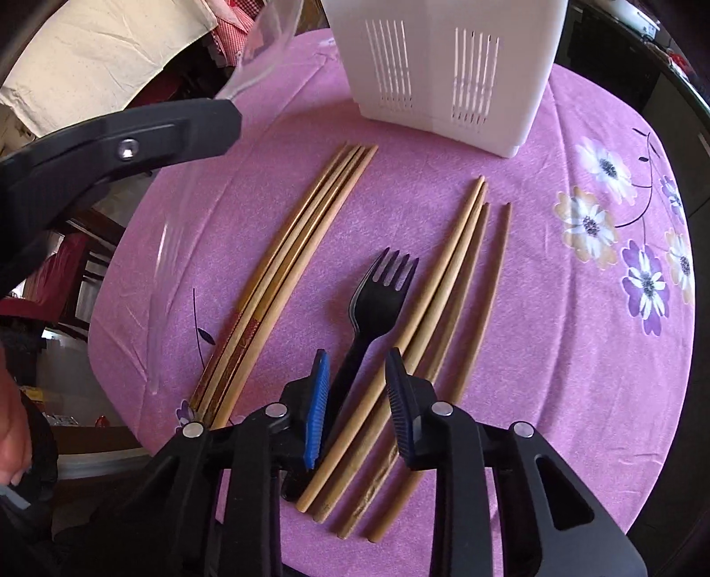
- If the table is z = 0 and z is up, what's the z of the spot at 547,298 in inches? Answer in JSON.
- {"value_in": 0.0}
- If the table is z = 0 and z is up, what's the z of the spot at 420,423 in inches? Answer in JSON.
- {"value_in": 2.6}
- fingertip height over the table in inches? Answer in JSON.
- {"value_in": 0.7}
